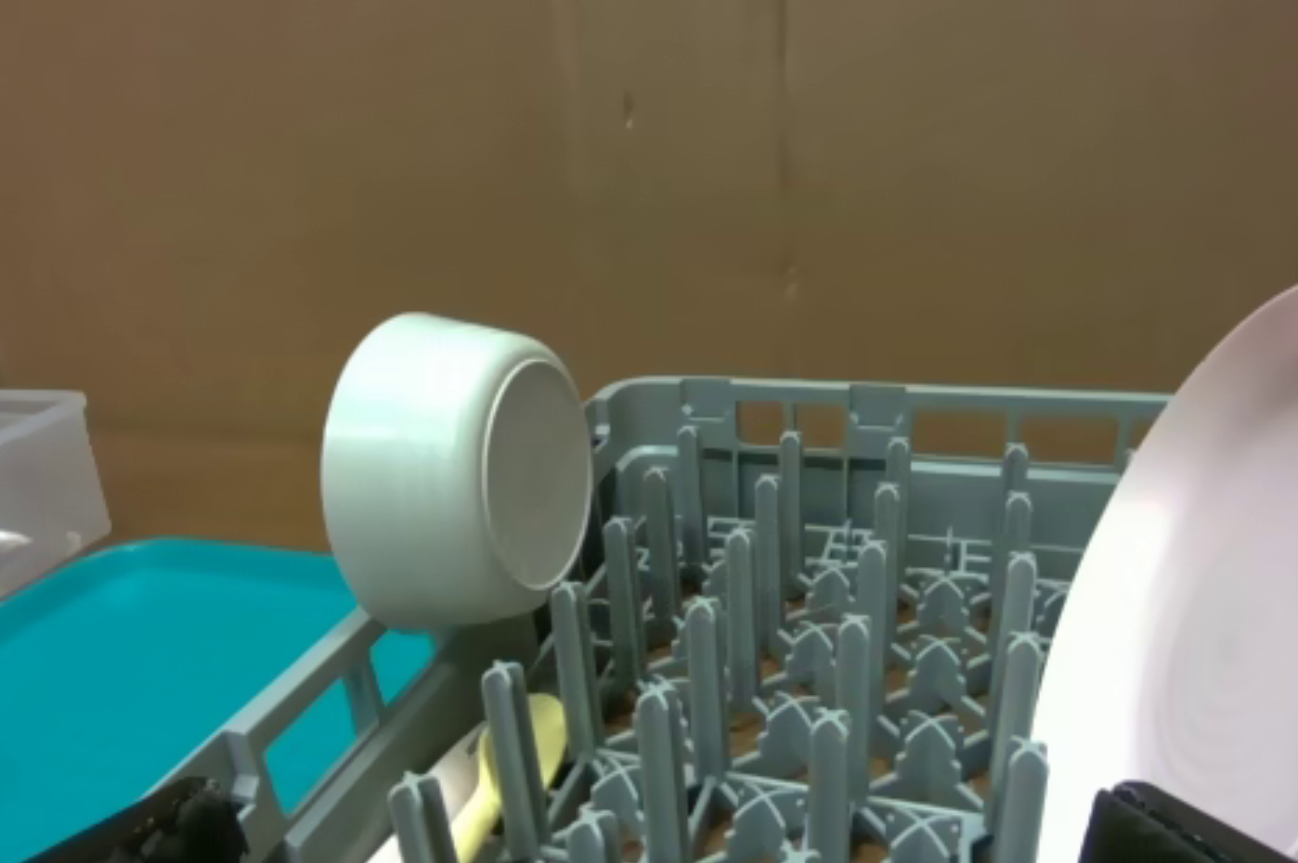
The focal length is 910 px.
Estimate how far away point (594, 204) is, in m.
0.61
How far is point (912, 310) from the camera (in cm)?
57.3
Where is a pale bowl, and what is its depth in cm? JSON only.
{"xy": [449, 460], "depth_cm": 27.9}
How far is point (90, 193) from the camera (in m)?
0.77
